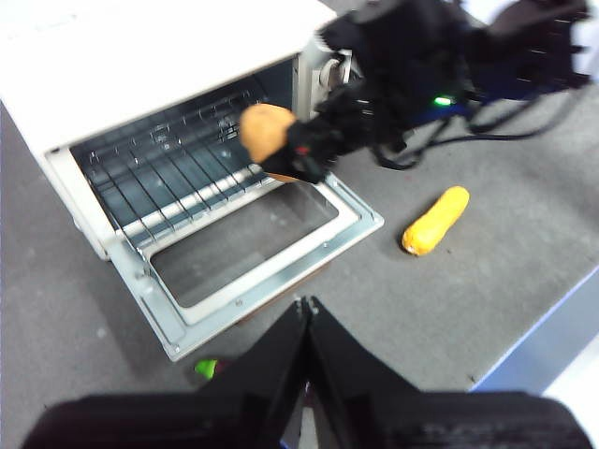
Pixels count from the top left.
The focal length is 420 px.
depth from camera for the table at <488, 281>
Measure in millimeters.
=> Approx. 526 millimeters
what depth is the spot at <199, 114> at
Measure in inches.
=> Approx. 24.5 inches
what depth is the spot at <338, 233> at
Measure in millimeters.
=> Approx. 505 millimeters
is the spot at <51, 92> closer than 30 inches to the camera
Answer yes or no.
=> Yes
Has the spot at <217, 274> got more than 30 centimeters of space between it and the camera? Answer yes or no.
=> Yes
